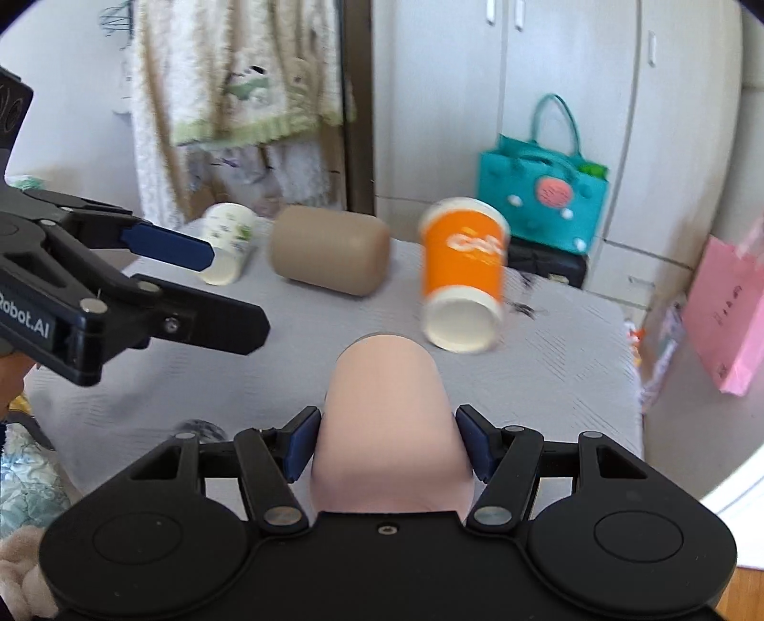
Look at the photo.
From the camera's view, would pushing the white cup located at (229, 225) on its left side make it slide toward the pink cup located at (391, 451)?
yes
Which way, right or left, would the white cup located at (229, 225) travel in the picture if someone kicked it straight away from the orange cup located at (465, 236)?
left
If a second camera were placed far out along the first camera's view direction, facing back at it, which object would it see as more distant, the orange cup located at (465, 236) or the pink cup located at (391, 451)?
the pink cup
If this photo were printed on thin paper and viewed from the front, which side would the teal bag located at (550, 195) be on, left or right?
right
